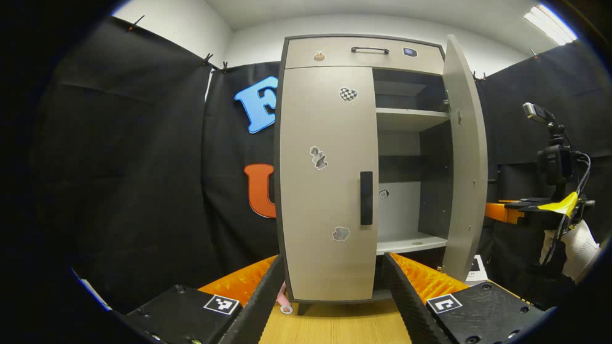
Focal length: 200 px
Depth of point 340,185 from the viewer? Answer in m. 0.470 meters
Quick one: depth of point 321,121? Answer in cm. 47.5 centimeters
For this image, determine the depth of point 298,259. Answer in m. 0.489 meters
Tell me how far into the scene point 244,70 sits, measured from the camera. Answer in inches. 38.7 inches
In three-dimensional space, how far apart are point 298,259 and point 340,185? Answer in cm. 25.8 centimeters
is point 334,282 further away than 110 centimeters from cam No
